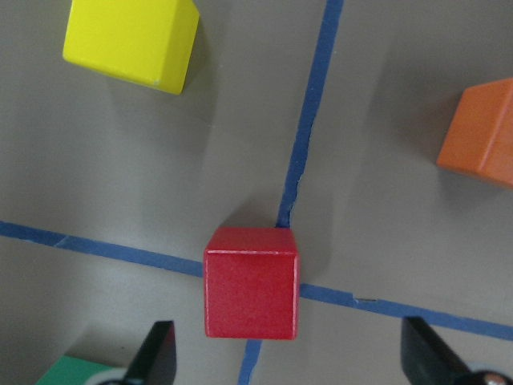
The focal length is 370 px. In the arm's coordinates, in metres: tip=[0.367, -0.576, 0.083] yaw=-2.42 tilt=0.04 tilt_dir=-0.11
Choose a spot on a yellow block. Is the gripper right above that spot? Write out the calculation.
Yellow block: pixel (138, 42)
Spot straight below the gripper: (282, 299)
Gap right in the picture ~ -0.066 m
Gap up in the picture ~ 0.128 m
Picture right, in the arm's axes = (cos(yaw), sin(yaw)) = (cos(-2.42), sin(-2.42)) = (-0.751, -0.661)
Picture up, in the arm's axes = (-sin(yaw), cos(yaw)) = (0.661, -0.751)
Move = gap right * picture right + gap up * picture up = -0.066 * (-0.751, -0.661) + 0.128 * (0.661, -0.751) = (0.134, -0.053) m
Target = tip + move = (0.367, -0.576) + (0.134, -0.053) = (0.501, -0.629) m
Length of the move = sqrt(0.134**2 + (-0.053)**2) = 0.144 m
Lined up (within 0.02 m)? 0.144 >= 0.02, so no
